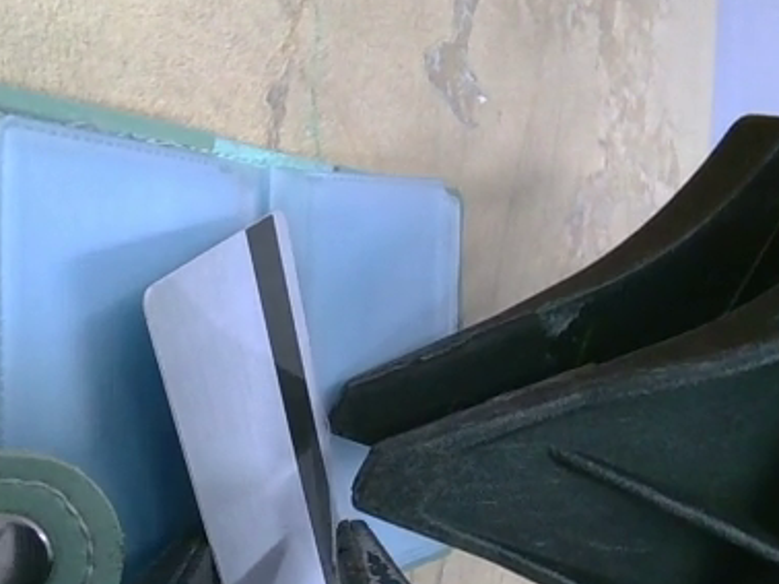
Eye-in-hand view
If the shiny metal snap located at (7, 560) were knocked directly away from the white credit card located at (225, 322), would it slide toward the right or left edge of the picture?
left
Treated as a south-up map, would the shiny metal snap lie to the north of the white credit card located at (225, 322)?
yes
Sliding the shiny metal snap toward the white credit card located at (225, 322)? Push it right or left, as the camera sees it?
right
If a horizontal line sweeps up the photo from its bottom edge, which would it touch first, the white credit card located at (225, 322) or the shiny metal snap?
the shiny metal snap
